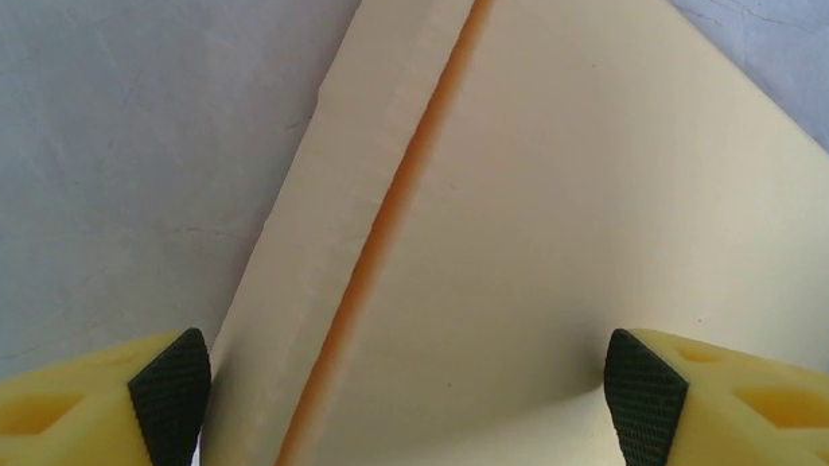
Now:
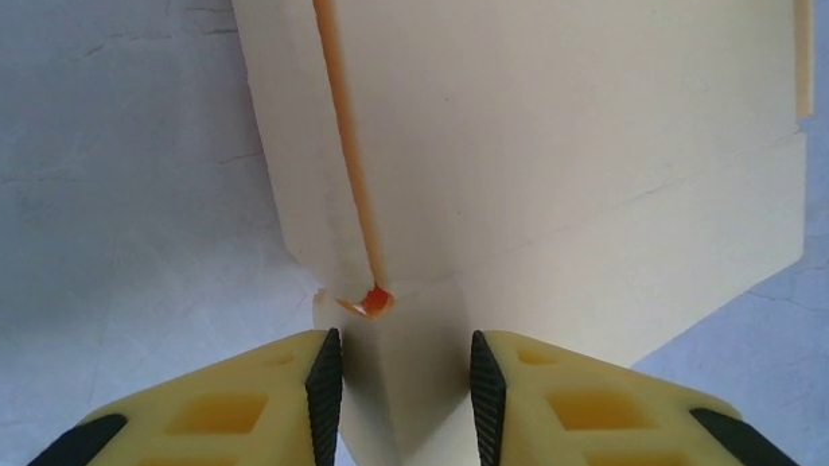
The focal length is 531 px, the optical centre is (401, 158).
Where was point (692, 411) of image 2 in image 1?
on the gripper
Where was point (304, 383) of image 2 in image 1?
on the gripper
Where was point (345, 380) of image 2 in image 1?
on the gripper
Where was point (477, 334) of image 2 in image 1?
on the gripper
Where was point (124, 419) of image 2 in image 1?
on the gripper
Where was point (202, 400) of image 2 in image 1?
on the gripper
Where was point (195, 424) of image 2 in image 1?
on the gripper
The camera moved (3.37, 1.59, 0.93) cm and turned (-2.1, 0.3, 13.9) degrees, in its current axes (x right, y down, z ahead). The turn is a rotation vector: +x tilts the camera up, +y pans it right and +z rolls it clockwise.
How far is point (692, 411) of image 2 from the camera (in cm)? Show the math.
Match in image 1: it moves with the camera, so can't triangulate
Depth: about 6.1 cm
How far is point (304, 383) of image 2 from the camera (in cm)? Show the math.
Match in image 1: it moves with the camera, so can't triangulate
Depth: about 7.0 cm
